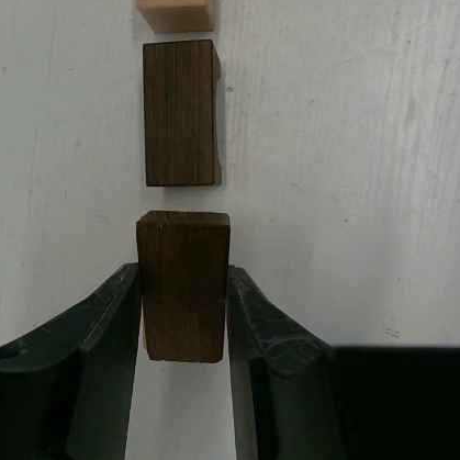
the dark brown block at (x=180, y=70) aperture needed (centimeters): 3.0
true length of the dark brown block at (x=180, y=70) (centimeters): 5.8
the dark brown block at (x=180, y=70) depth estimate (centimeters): 17.7
